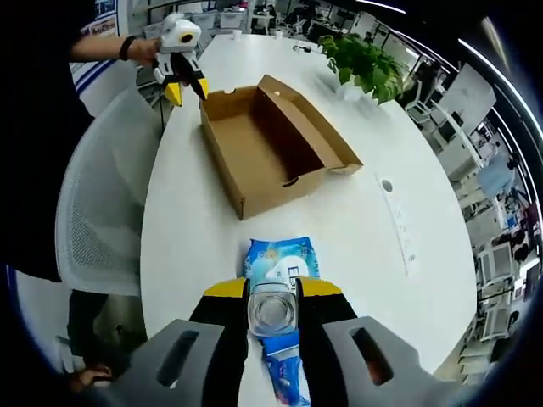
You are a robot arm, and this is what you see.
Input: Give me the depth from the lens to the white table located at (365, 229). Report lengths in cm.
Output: 35.2 centimeters.
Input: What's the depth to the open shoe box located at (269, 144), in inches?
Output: 16.2 inches.
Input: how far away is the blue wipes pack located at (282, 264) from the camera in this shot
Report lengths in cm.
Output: 25.5 centimeters.
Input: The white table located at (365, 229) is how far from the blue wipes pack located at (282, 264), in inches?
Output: 8.5 inches.
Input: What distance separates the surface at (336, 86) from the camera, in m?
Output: 0.609 meters.
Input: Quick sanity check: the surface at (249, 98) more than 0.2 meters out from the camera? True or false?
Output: True.
